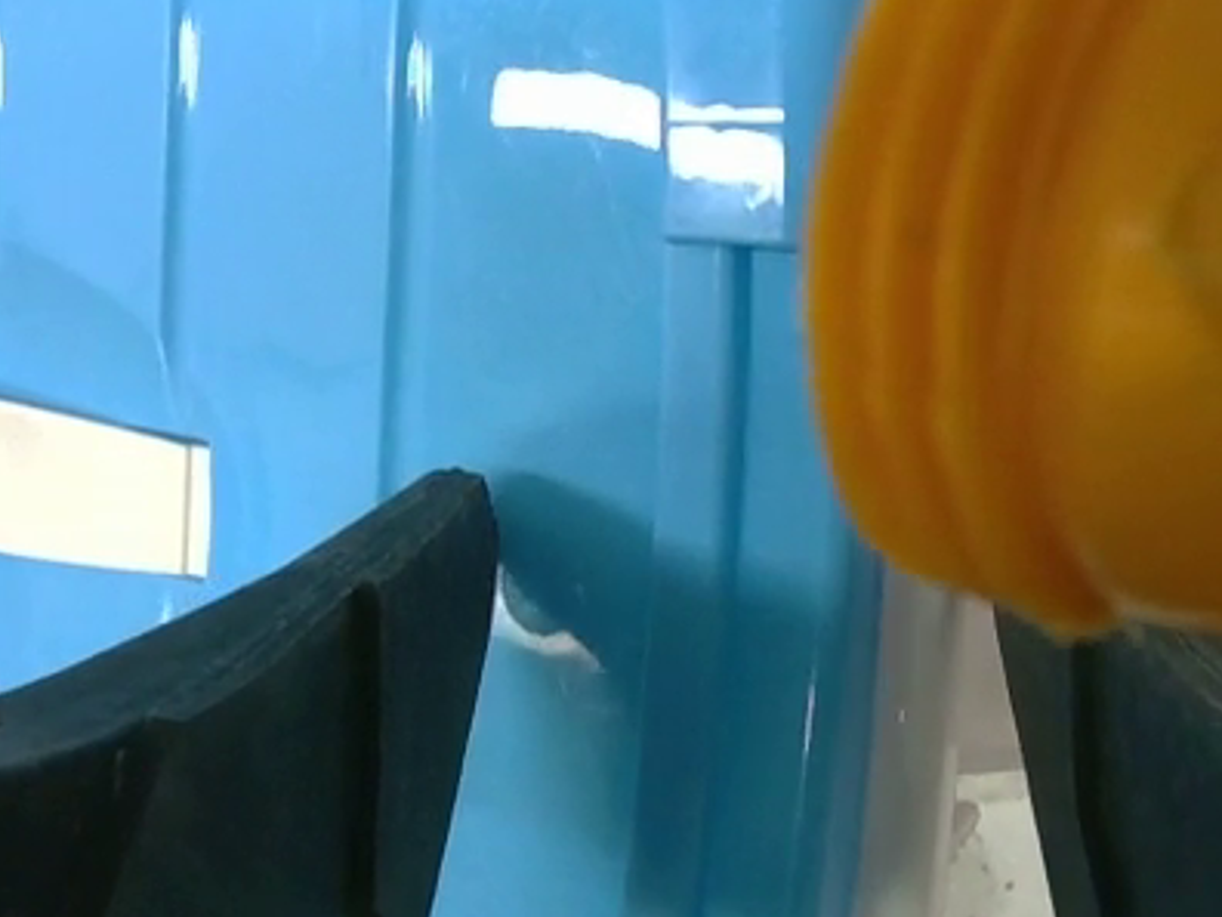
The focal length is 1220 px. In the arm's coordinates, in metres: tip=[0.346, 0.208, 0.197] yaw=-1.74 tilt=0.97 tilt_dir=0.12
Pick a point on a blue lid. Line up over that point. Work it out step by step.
Blue lid: pixel (313, 78)
Spot straight below the gripper: (742, 494)
Error right in the picture ≈ -0.060 m
Error up in the picture ≈ 0.056 m
Picture right, in the arm's axes = (cos(yaw), sin(yaw)) = (cos(-1.74), sin(-1.74)) = (-0.168, -0.986)
Picture up, in the arm's axes = (-sin(yaw), cos(yaw)) = (0.986, -0.168)
Move = error right * picture right + error up * picture up = -0.060 * (-0.168, -0.986) + 0.056 * (0.986, -0.168) = (0.065, 0.050) m
New position = tip + move = (0.346, 0.208) + (0.065, 0.050) = (0.411, 0.258) m
Length of the move = sqrt(0.065^2 + 0.050^2) = 0.082 m
Lined up before the move (within 0.02 m)? 0.082 >= 0.02, so no
